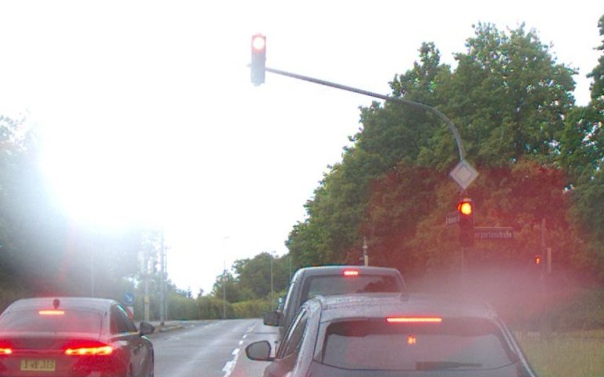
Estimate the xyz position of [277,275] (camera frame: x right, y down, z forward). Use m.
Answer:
(-0.14, 0.49, 7.36)

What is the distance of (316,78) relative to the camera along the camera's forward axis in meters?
23.1

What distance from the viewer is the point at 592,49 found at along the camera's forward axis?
57.7m

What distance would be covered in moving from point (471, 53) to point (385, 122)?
715 centimetres

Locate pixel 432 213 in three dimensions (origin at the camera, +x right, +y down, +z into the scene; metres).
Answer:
(6.75, 1.22, 65.22)

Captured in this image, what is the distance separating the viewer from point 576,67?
2578 inches

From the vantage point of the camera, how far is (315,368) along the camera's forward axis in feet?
23.8

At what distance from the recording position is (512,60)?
63.3 metres

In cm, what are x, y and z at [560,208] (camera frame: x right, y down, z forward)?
(1277, 95, 6217)

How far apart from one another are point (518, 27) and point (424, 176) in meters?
12.6

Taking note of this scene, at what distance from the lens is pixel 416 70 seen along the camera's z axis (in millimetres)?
73417

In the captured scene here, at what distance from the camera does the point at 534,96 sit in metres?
62.7

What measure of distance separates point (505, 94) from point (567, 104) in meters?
4.96

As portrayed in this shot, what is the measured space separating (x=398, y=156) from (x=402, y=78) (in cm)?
537

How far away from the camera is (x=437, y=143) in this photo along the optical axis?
65565mm

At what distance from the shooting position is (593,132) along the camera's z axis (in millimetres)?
56604

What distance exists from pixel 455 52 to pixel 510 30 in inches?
122
